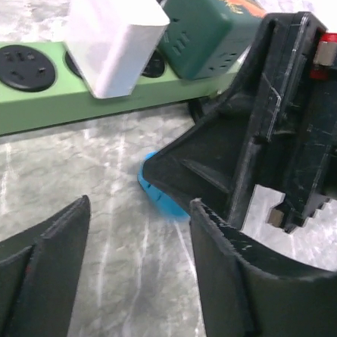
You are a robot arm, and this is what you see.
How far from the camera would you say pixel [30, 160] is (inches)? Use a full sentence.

Pixel [30, 160] has a depth from the camera of 7.4 in.

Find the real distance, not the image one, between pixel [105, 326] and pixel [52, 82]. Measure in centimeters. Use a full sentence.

As the crow flies, pixel [105, 326] to pixel [52, 82] is 15.3 cm.

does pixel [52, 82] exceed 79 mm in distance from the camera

yes

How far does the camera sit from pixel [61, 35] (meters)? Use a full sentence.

Seen from the camera, pixel [61, 35] lies at a depth of 0.236 m.

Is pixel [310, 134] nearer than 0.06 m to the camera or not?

no

